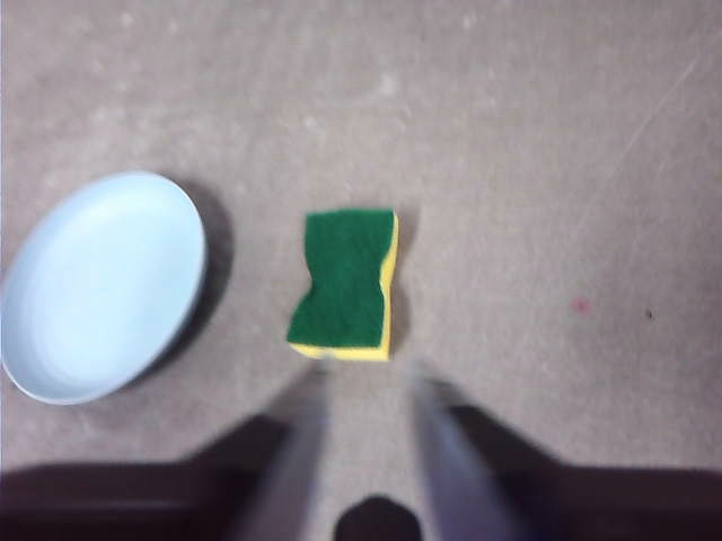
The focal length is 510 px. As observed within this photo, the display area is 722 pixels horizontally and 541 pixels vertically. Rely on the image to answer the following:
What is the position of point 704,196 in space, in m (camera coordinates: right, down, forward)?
(0.211, -0.046, 0.322)

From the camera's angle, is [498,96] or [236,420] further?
[498,96]

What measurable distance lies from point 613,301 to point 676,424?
7.6 centimetres

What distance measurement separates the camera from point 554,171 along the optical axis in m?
0.359

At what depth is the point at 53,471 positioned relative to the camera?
0.186ft

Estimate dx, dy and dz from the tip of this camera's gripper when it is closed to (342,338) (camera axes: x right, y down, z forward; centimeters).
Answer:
(-1.8, 1.9, 19.2)

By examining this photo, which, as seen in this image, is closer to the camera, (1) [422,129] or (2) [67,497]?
(2) [67,497]

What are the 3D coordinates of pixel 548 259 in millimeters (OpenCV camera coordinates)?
(118, -6, 337)

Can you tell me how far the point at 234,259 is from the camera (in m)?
0.417

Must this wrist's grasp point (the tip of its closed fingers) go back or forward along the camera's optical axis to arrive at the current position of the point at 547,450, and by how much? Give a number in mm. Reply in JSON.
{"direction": "forward", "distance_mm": 161}

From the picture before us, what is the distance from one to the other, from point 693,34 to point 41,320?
0.566 m

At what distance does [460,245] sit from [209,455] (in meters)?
0.297

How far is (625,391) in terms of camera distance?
294mm

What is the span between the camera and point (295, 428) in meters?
0.091

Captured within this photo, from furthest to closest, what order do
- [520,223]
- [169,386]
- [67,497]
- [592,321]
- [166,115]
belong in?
[166,115]
[169,386]
[520,223]
[592,321]
[67,497]

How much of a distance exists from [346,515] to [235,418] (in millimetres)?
105

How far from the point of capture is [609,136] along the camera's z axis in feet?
1.170

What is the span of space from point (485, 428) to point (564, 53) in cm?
38.2

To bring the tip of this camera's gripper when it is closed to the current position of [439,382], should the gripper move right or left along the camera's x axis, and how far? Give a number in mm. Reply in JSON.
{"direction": "right", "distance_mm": 45}

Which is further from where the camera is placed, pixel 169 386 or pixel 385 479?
pixel 169 386

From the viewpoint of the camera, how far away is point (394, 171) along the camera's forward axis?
40.2cm

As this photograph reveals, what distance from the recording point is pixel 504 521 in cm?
6.9

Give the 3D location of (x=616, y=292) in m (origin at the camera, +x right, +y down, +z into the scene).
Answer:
(0.153, 0.015, 0.316)

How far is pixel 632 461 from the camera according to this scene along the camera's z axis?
28.1cm

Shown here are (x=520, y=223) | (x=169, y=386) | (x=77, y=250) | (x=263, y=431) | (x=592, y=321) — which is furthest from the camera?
(x=77, y=250)

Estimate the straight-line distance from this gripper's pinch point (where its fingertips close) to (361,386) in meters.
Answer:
0.216
